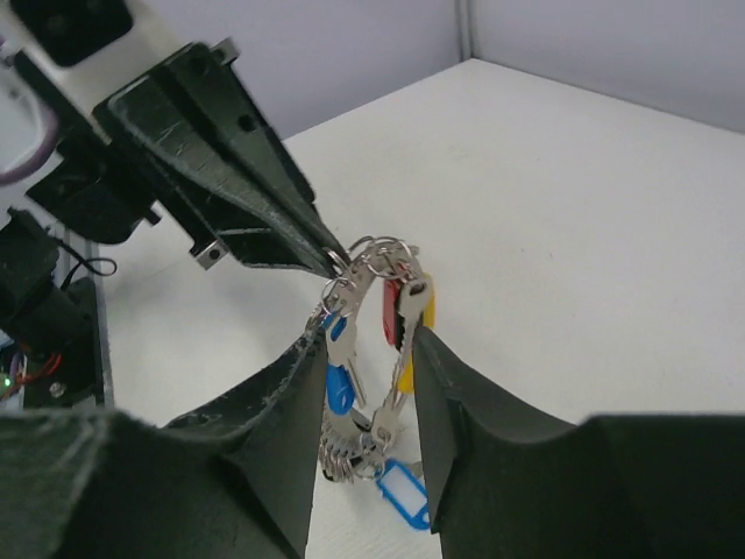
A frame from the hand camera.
**Question:** Please report the distance between the fingertips and the blue tag at x=399, y=486. I need it in centimetres.
**Answer:** I'd put it at 19.1 cm.

